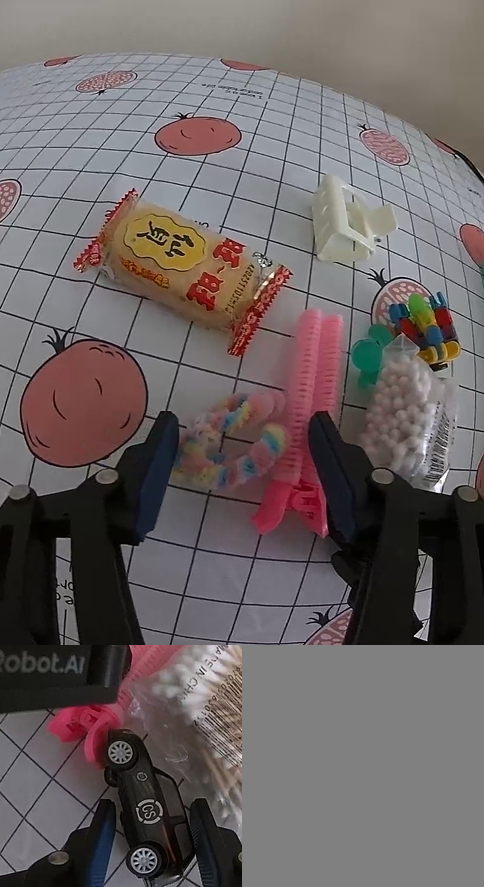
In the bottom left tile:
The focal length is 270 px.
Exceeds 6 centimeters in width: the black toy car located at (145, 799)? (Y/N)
N
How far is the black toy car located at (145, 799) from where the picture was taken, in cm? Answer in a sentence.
From the viewpoint of this photo, the black toy car located at (145, 799) is 10.5 centimeters away.
